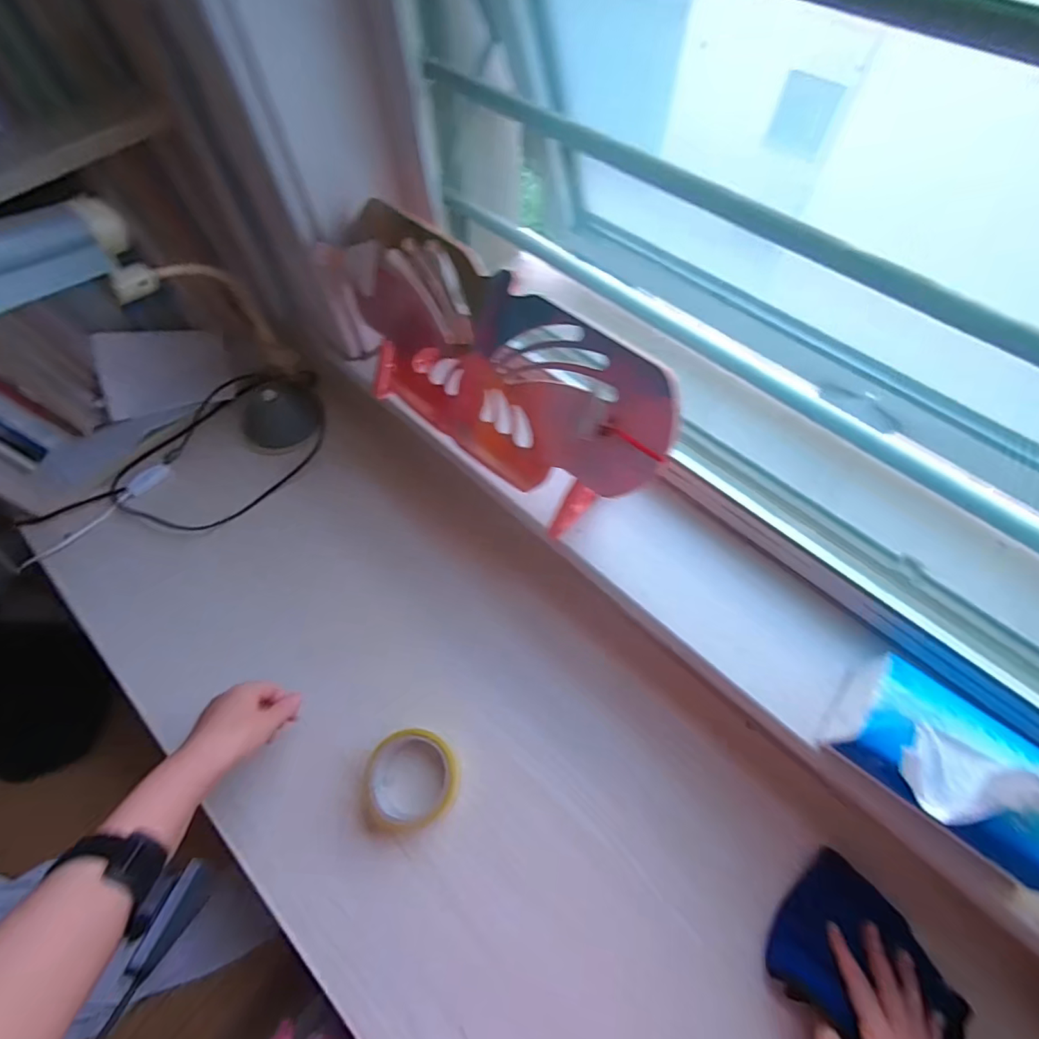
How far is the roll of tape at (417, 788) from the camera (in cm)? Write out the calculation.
Edges: (411, 727), (410, 834)
Real span: about 11.8 cm
Apparent span = sqrt((411 - 410)^2 + (834 - 727)^2) = 107 px
Focal length: about 510 px
Depth = focal length * real span / apparent span = 510 * 11.8 / 107 = 56.2 cm
